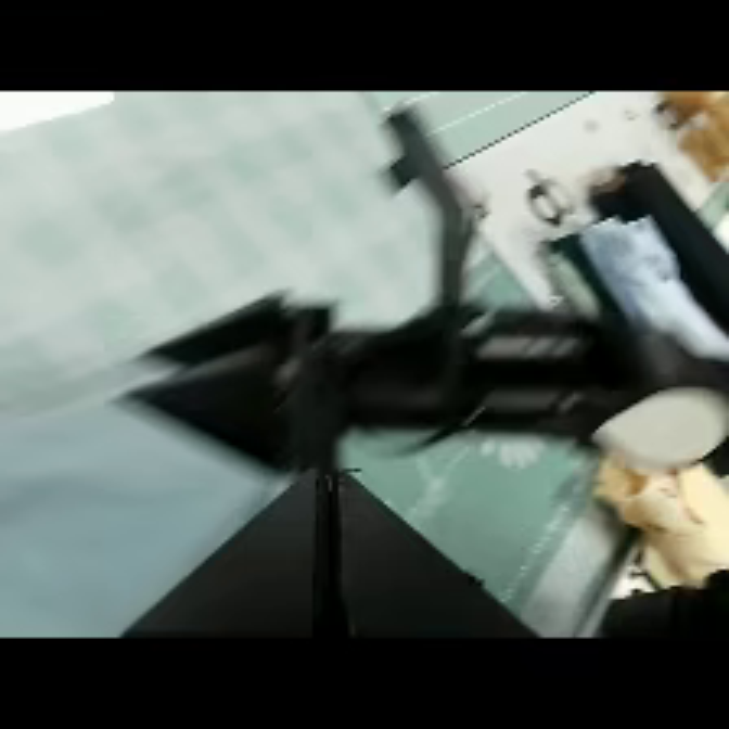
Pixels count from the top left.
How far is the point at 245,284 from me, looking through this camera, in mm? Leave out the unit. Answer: 690
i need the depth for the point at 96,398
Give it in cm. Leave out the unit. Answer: 56.3
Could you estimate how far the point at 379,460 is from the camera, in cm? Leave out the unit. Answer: 68.6
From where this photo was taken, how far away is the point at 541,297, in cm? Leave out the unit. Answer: 95.1
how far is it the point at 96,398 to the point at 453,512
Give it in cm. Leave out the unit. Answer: 33.1
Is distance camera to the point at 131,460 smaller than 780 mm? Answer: Yes
